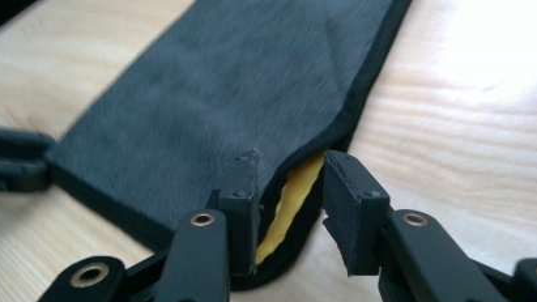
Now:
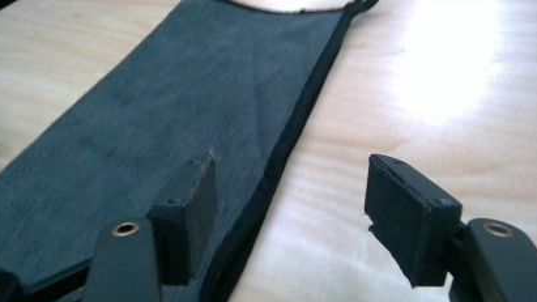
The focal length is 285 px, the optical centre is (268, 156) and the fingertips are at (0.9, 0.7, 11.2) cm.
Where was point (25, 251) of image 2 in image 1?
[115, 173]
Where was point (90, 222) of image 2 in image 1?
[170, 148]
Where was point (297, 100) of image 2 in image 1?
[375, 34]
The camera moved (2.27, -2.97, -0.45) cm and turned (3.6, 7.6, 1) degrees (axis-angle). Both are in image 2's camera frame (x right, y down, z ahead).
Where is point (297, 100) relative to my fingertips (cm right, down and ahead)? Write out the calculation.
In image 1: (375, 34)
Lens distortion: small
With the camera's turn undone = (375, 34) rotated by (-3.6, -7.6, -1) degrees = (330, 57)
Shift in y = 57 - 100 = -43 px
Pixels from centre = 57 - 156 = -99 px
Depth = (focal length * move down - pixels from centre * move ahead) / shift = (285 * (-2.97) - (-99) * (-0.45)) / (-43) = (-846.45 - 44.55) / (-43) = -891 / (-43) = 20.7 cm
Right of the camera = (x - centre x) * depth / focal length = (297 - 268) * 20.7 / 285 = 2.1 cm
Down from the camera = (y - centre y) * depth / focal length = (100 - 156) * 20.7 / 285 = -4.1 cm
From the fingertips = (right, down, depth) - fingertips = (2.1, -4.1, 20.7) - (0.9, 0.7, 11.2) = (1.2, -4.8, 9.5) cm
Between the fingers? no
